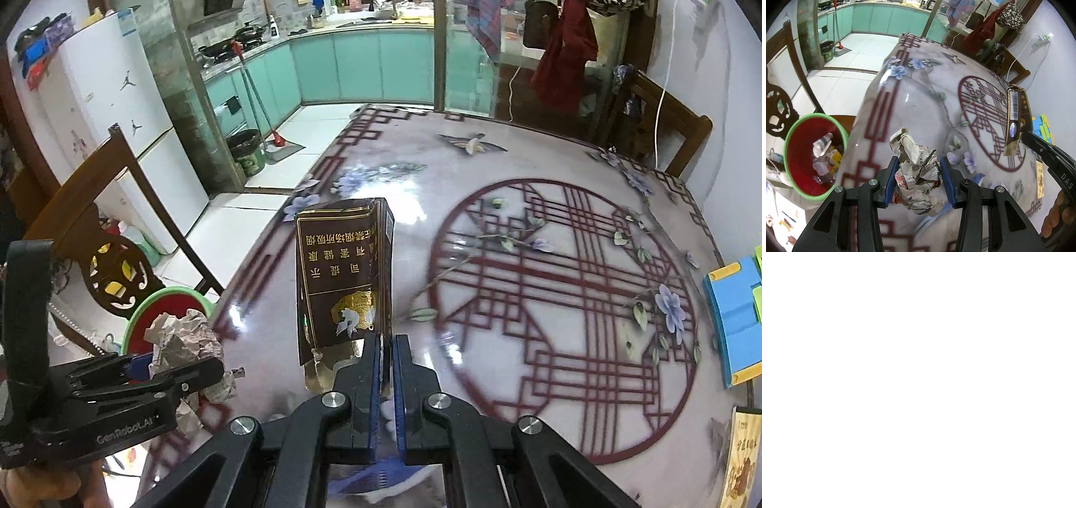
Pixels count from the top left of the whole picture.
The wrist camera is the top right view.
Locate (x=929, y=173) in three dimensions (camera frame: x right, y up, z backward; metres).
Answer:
(0.009, -0.039, -0.098)

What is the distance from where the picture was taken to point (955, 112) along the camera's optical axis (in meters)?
0.307

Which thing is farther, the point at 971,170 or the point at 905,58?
the point at 905,58

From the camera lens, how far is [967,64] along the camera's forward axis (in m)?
0.508

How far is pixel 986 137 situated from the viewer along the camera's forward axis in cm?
30.8

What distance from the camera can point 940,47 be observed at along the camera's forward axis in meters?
0.501

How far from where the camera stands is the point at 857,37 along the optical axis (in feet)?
5.284

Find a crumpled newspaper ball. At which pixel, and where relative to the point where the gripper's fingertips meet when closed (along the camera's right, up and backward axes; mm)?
(916, 170), offset (-2, -1, 37)

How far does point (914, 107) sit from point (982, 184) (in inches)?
9.92

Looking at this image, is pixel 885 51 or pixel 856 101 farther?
pixel 885 51

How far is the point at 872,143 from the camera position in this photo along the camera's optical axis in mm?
205

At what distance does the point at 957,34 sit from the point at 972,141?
1066 mm

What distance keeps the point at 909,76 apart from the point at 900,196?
310 mm

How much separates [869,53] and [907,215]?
193.4 centimetres

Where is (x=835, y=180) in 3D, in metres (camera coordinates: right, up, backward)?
(-0.157, -0.102, -0.167)

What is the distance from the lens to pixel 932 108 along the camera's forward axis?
288 millimetres

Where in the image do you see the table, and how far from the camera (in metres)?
(921, 93), 0.300 metres

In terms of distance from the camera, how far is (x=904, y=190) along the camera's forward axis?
0.278 feet

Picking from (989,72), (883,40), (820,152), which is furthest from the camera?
(883,40)
